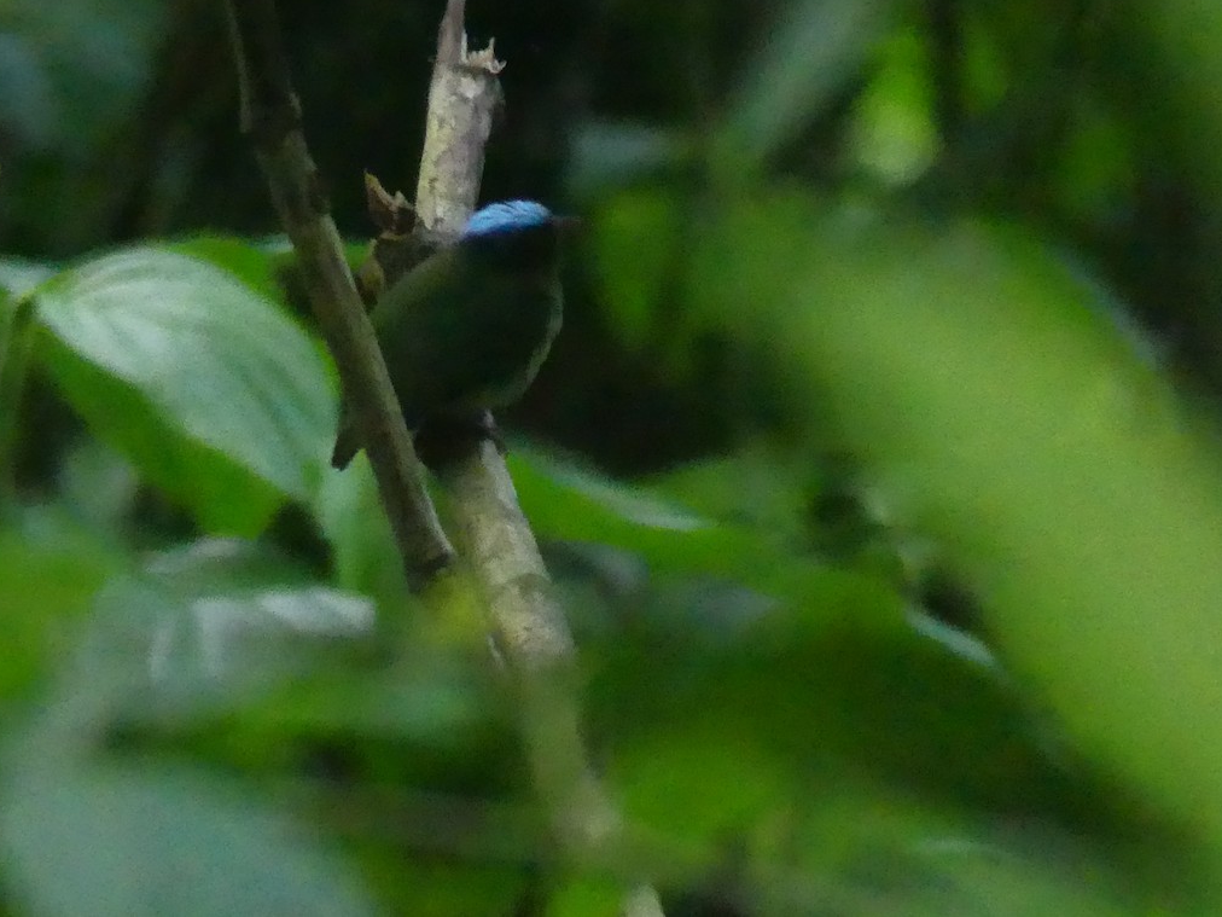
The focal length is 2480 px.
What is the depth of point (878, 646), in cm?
26.2
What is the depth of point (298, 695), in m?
0.269
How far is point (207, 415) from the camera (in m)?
0.363
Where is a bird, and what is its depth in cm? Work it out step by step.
Position in the image: (471, 318)
Opposite edges: (343, 466), (554, 214)
Size in pixels = sqrt((554 - 343)^2 + (466 - 214)^2) = 329 px
True size ≈ 7.6 cm
Distance from the camera = focal length * true size / size in pixels = 2480 * 7.6 / 329 = 57.3 cm
